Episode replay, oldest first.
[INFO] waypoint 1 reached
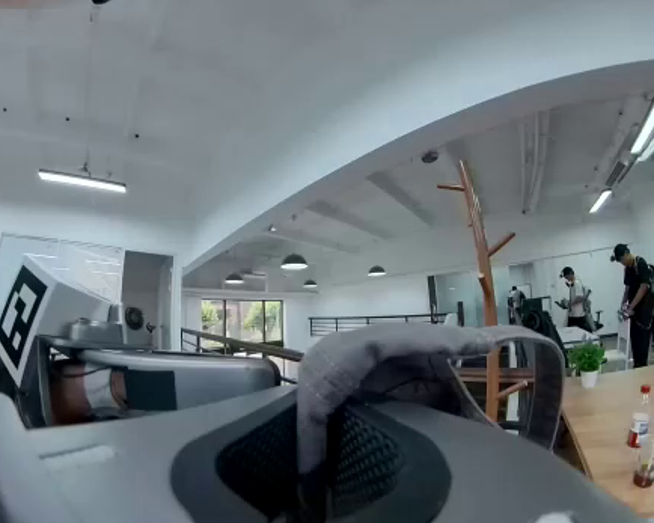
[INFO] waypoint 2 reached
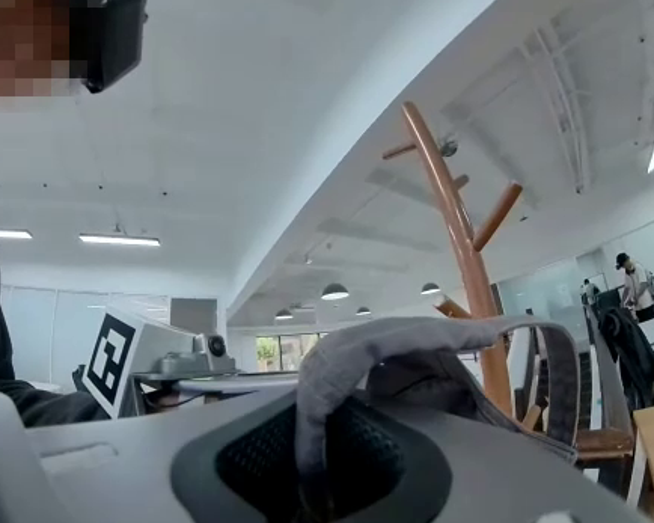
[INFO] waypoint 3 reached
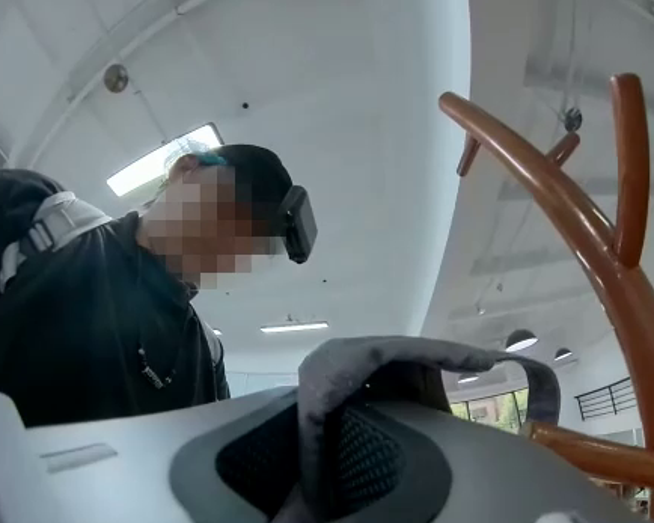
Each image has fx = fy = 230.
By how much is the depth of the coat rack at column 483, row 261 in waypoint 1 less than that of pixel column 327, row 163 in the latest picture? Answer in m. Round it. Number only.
1.8

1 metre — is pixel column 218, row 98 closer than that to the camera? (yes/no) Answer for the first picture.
No.

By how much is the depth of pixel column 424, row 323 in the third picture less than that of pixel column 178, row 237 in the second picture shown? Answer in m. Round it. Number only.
2.2

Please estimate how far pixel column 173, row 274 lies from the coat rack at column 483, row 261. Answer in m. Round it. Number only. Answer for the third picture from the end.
4.5

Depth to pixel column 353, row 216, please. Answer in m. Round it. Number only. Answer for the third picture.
2.9

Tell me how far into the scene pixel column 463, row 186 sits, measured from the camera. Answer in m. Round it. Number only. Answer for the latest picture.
0.8

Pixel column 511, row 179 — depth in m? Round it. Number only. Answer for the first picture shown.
3.4

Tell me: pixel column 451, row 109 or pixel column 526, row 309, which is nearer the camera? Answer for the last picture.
pixel column 451, row 109

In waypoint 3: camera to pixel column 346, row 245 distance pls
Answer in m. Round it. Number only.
3.3

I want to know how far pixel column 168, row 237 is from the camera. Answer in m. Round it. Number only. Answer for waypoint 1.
3.7

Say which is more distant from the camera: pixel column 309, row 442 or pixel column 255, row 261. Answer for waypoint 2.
pixel column 255, row 261

